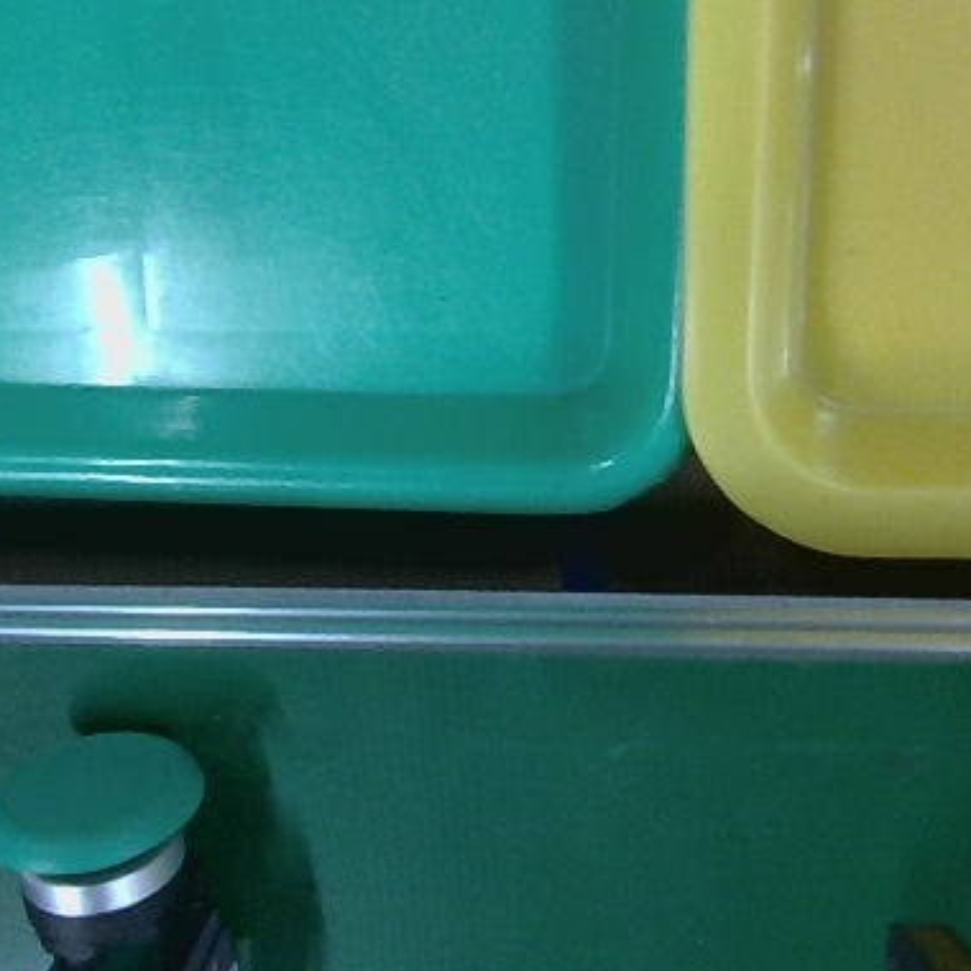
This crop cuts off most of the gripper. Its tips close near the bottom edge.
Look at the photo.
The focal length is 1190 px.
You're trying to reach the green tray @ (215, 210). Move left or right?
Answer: Left
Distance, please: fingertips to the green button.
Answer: 3.6 in
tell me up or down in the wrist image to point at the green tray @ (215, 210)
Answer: Up
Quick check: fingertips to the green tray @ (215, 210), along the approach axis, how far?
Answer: 4.6 in
